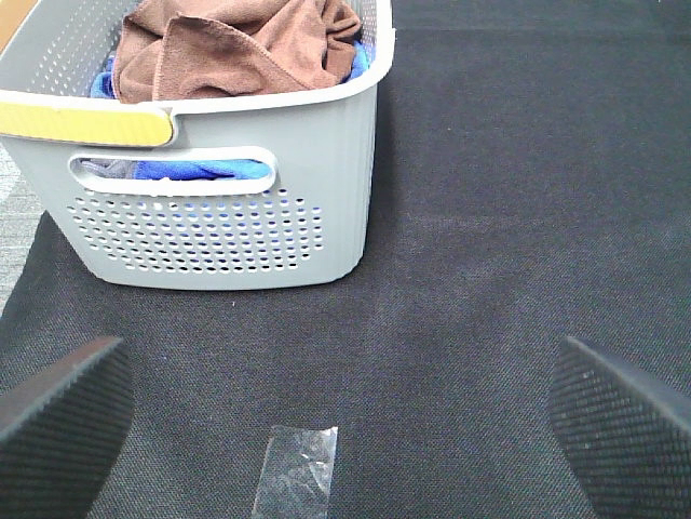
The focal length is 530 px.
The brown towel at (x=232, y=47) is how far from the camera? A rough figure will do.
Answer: 45cm
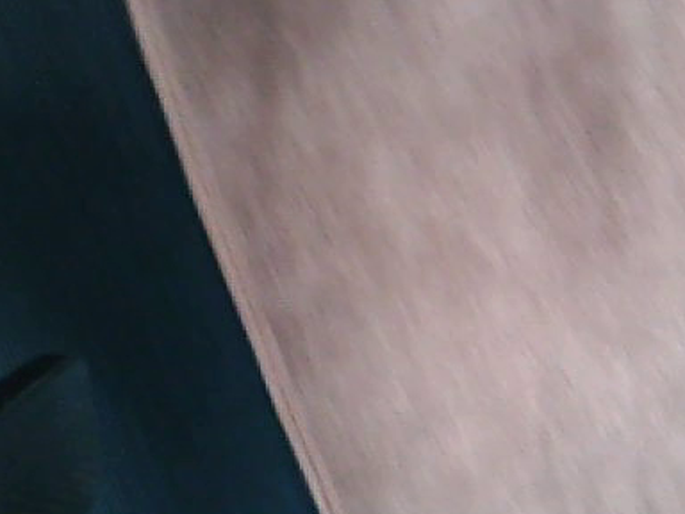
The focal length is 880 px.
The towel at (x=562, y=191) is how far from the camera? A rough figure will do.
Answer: 19cm
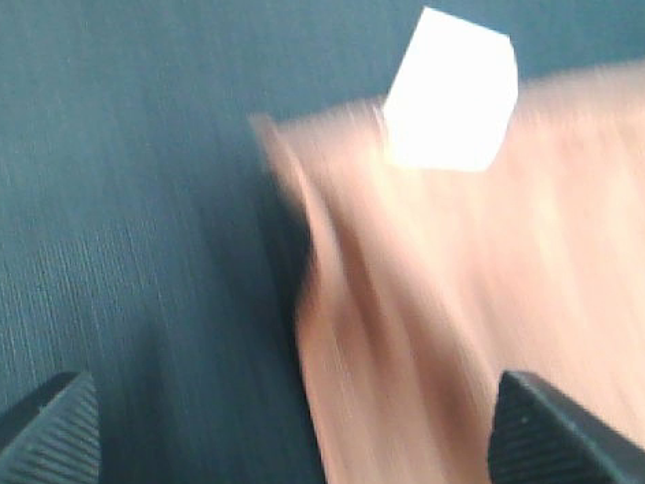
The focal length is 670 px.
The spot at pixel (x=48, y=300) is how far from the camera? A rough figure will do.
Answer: 19cm
